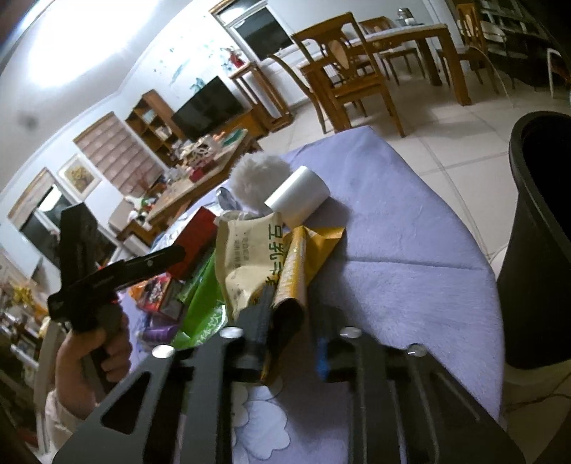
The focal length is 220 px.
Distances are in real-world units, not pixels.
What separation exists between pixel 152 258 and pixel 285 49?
144.27 inches

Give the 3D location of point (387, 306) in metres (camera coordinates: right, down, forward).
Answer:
(0.070, 0.047, 0.136)

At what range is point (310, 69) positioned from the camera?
1355 mm

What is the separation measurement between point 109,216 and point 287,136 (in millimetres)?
2958

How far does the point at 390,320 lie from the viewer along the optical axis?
129mm

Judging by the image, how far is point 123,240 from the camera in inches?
103.38

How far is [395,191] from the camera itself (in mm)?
188

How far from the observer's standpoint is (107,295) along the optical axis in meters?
0.136

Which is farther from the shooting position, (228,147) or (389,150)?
(228,147)

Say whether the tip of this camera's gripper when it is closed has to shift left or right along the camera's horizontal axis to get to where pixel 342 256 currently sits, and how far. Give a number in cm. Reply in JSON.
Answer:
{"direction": "right", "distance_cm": 4.6}

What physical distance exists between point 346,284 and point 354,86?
1661 millimetres

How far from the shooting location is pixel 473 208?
813mm

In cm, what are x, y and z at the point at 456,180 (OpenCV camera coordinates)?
(97.9, -33.6, 95.9)

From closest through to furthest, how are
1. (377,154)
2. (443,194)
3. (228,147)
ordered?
(377,154)
(443,194)
(228,147)

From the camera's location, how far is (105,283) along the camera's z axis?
0.440ft

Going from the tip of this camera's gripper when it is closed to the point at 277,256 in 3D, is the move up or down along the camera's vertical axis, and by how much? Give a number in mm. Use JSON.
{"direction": "up", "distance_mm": 25}

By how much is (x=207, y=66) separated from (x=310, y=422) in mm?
4069

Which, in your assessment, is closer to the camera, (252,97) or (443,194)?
(443,194)

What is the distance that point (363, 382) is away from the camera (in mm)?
52

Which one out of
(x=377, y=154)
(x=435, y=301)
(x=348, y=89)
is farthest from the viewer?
(x=348, y=89)

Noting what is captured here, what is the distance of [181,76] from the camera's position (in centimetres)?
272.0

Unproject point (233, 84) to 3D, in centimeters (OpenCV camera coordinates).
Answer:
(-82.2, -240.1, 274.3)

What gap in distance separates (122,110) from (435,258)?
5054 millimetres

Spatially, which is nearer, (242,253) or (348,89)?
(242,253)

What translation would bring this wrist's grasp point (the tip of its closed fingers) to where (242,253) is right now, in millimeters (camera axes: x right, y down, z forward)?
(-31, -27, 17)

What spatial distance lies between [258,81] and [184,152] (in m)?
1.560

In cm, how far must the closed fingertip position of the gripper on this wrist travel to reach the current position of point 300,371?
6.0
